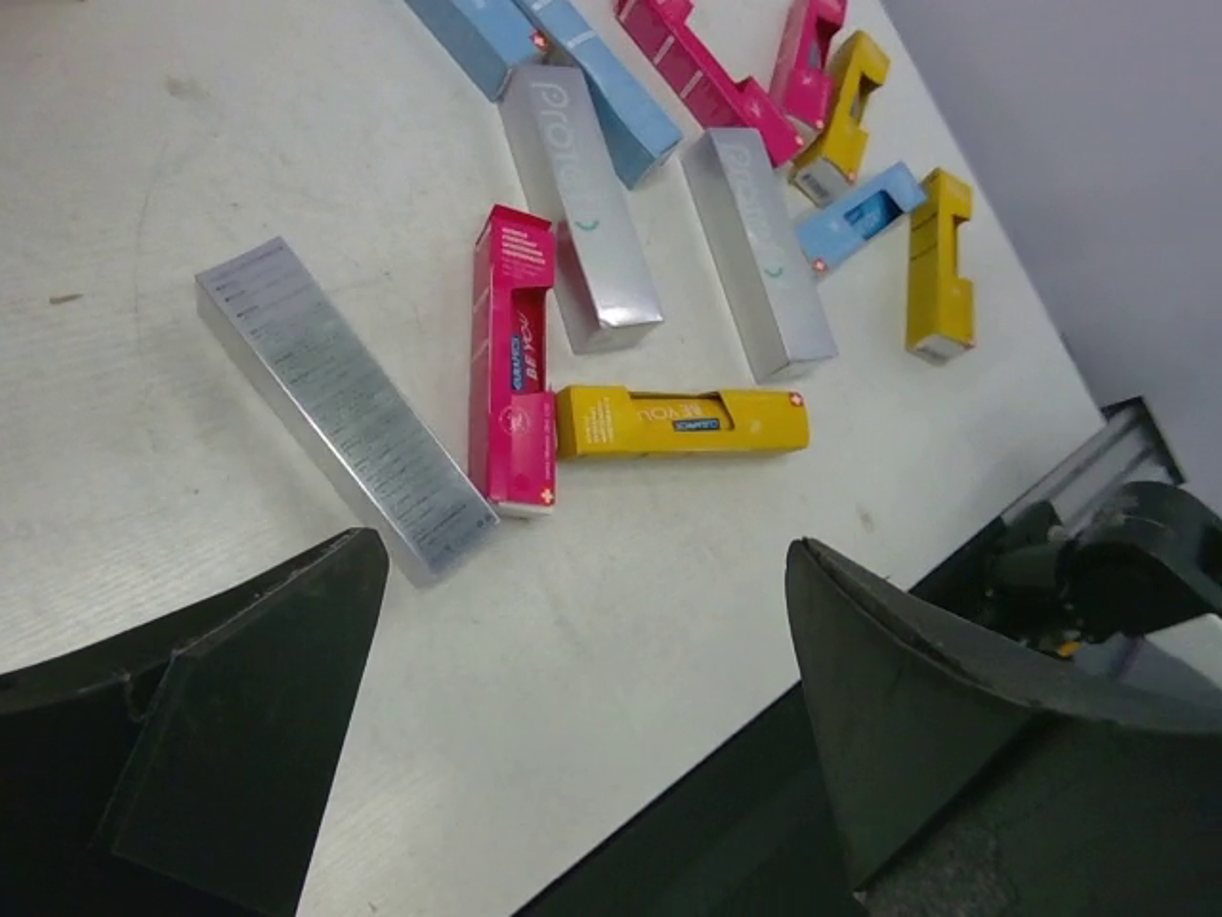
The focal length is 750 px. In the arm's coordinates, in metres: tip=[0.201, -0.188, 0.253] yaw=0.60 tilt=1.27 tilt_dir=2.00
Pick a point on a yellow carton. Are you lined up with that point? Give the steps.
Yellow carton: at (608, 421)
Where the gripper would land, going straight down: (354, 650)
Gap right in the image ≈ 0.111 m
Gap up in the image ≈ 0.124 m
Image right, in the arm's axes = (cos(yaw), sin(yaw)) = (cos(0.60), sin(0.60)) = (0.825, 0.565)
Image up, in the arm's axes = (-sin(yaw), cos(yaw)) = (-0.565, 0.825)
Move = gap right × image right + gap up × image up = 0.111 × (0.825, 0.565) + 0.124 × (-0.565, 0.825) = (0.022, 0.165) m
Target = tip + move = (0.201, -0.188) + (0.022, 0.165) = (0.223, -0.023) m
Length of the move = √(0.022² + 0.165²) = 0.166 m
Lined up (within 0.02 m)? 0.166 ≥ 0.02, so no
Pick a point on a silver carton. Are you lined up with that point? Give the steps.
Silver carton: at (273, 319)
Where the gripper would land, going straight down: (354, 650)
Gap right in the image ≈ -0.059 m
Gap up in the image ≈ 0.137 m
Image right, in the arm's axes = (cos(yaw), sin(yaw)) = (cos(0.60), sin(0.60)) = (0.825, 0.565)
Image up, in the arm's axes = (-sin(yaw), cos(yaw)) = (-0.565, 0.825)
Move = gap right × image right + gap up × image up = -0.059 × (0.825, 0.565) + 0.137 × (-0.565, 0.825) = (-0.126, 0.080) m
Target = tip + move = (0.201, -0.188) + (-0.126, 0.080) = (0.075, -0.108) m
Length of the move = √((-0.126)² + 0.080²) = 0.149 m
Lined up (within 0.02 m)? 0.149 ≥ 0.02, so no
